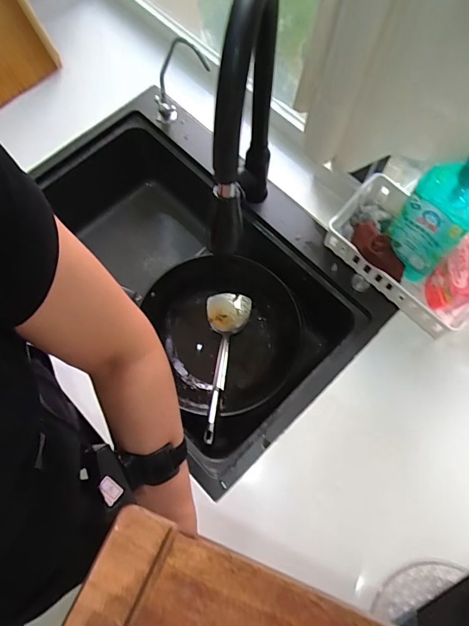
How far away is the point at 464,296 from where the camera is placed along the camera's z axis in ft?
2.006

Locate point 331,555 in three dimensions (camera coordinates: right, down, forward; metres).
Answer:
(0.136, 0.340, 0.572)

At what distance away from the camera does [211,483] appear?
61.0 cm

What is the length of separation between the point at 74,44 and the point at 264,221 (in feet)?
2.638

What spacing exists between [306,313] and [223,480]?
0.383 meters

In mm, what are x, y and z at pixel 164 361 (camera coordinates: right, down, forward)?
(-72, 50, 419)

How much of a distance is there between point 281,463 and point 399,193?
48.8cm

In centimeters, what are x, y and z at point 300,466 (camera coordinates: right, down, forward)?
(9.9, 23.1, 61.6)

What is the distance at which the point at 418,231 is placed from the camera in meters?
0.611

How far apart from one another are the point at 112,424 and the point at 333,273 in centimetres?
47.4

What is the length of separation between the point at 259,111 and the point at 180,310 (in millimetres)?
363

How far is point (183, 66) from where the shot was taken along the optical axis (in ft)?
3.215

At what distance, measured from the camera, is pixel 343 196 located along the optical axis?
78.8cm

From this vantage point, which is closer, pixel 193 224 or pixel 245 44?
pixel 245 44

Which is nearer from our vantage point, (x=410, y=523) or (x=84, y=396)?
(x=410, y=523)

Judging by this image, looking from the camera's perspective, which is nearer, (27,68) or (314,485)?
(314,485)

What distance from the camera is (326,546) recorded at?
0.577 metres

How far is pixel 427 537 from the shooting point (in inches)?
22.57

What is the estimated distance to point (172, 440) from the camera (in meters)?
0.428

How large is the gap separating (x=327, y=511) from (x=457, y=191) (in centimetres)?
47.6

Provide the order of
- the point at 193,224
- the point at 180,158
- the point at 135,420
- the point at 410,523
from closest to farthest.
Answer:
the point at 135,420 < the point at 410,523 < the point at 180,158 < the point at 193,224

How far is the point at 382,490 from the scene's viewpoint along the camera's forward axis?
0.602 metres

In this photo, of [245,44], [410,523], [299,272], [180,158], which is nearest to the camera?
[245,44]
